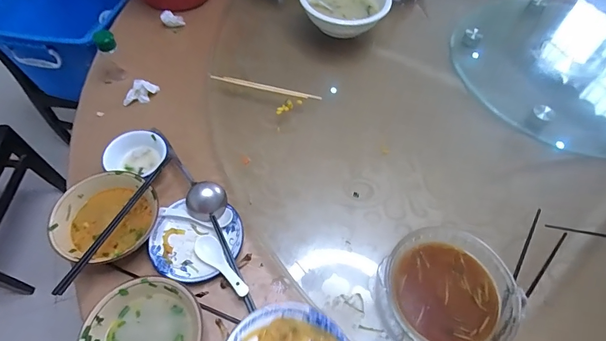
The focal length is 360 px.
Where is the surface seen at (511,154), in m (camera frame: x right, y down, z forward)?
(0.451, -0.035, 0.769)

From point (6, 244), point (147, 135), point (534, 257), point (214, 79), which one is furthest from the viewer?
point (6, 244)

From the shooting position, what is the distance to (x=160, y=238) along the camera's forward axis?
0.608 m

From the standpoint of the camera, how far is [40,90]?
4.036ft

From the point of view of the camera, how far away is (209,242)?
603 millimetres

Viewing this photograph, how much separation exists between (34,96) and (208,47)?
2.695ft

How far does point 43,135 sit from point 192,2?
1.043m

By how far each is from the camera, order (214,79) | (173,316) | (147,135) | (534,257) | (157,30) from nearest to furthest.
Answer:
(173,316), (534,257), (147,135), (214,79), (157,30)

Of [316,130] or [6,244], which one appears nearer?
[316,130]

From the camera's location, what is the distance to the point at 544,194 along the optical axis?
68.6 centimetres

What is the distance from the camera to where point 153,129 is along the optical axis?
72.7cm

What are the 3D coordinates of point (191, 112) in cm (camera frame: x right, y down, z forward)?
(-24.4, -12.8, 78.1)

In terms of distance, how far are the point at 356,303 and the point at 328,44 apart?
65.0 cm

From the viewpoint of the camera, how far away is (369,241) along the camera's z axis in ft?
2.054

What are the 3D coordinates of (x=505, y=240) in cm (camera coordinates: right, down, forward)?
(36.8, 12.8, 64.7)

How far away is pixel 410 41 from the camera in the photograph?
96.3 centimetres

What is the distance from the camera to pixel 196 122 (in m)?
0.766

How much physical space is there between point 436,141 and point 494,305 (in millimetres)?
389

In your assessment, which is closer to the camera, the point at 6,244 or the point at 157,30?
the point at 157,30

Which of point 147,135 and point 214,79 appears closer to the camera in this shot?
point 147,135

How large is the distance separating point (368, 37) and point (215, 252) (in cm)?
68.5

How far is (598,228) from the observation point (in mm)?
685

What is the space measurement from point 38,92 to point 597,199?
5.388 feet
